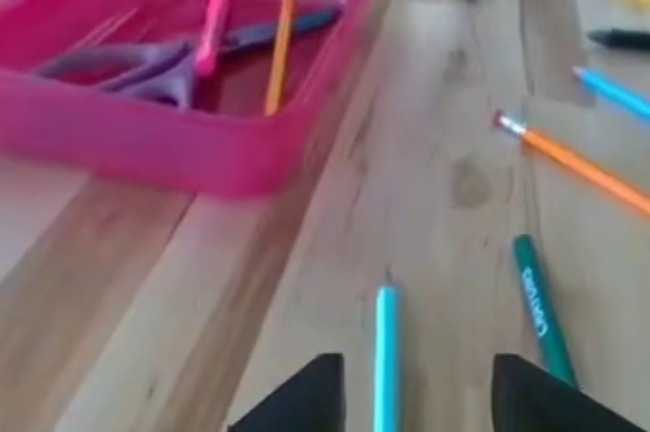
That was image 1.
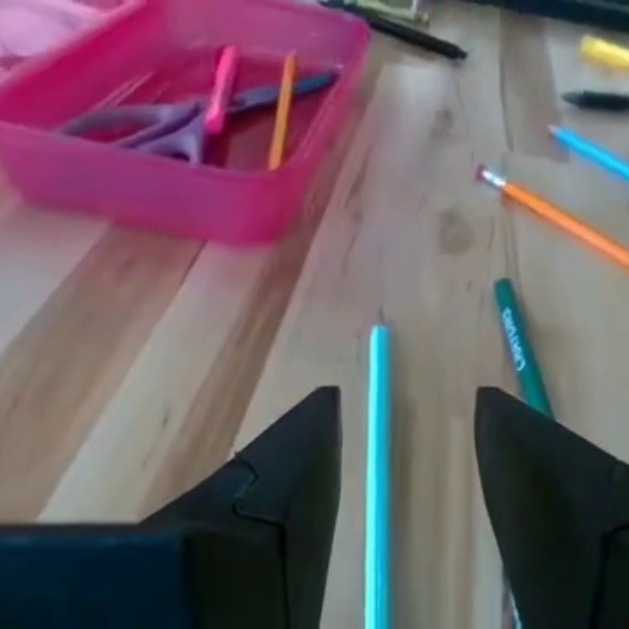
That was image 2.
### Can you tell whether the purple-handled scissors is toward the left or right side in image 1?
left

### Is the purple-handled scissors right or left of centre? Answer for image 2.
left

